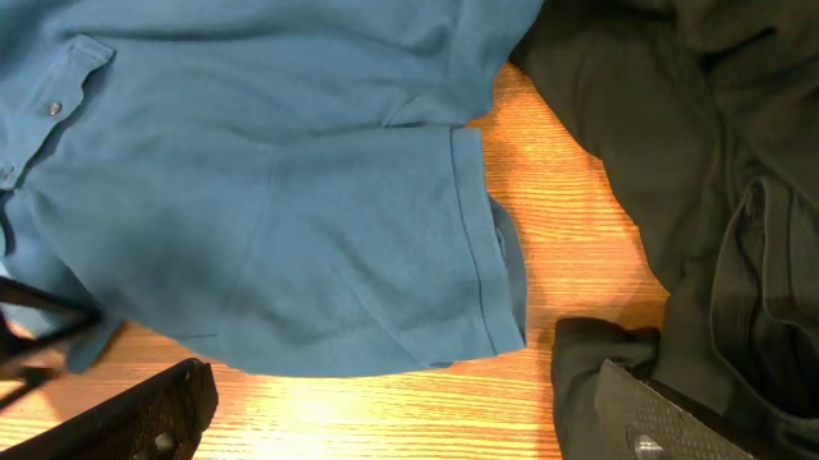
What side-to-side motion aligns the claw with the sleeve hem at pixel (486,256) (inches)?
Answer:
Around 1.9 in to the right.
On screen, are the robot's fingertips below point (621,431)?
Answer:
No.
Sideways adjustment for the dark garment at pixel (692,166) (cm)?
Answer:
17.0 cm to the right.
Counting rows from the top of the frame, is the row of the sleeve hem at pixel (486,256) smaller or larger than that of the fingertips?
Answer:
The row number is smaller for the sleeve hem at pixel (486,256).
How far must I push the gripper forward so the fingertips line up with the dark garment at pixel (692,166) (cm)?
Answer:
16.8 cm ahead.
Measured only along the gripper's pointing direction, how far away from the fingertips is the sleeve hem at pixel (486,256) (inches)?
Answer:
That'd be 6.0 in.
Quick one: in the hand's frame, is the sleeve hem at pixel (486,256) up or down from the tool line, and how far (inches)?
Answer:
It's 2.0 in down in the gripper's frame.
